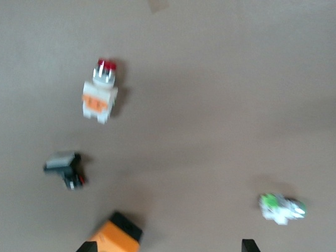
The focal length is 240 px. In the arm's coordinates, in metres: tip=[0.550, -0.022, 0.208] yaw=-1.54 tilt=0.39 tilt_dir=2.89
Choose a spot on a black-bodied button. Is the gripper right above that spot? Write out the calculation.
Black-bodied button: at (65, 169)
Where the gripper would land: (196, 128)
Offset right in the image ≈ -0.203 m
Offset up in the image ≈ -0.059 m
Image right, in the arm's axes = (cos(yaw), sin(yaw)) = (cos(-1.54), sin(-1.54)) = (0.031, -1.000)
Image up, in the arm's axes = (-sin(yaw), cos(yaw)) = (1.000, 0.031)
Move = offset right × image right + offset up × image up = -0.203 × (0.031, -1.000) + (-0.059) × (1.000, 0.031) = (-0.065, 0.201) m
Target = tip + move = (0.550, -0.022) + (-0.065, 0.201) = (0.485, 0.179) m
Distance to move = √((-0.065)² + 0.201²) = 0.211 m
Lined up (within 0.02 m)? 0.211 ≥ 0.02, so no
